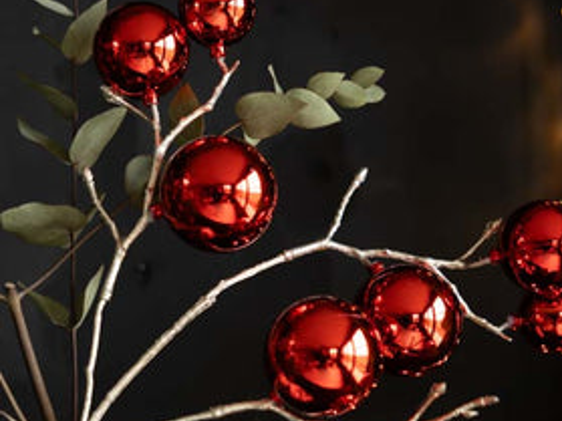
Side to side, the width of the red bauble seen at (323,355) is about 60 mm.
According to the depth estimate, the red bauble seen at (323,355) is 1029 mm from the camera.
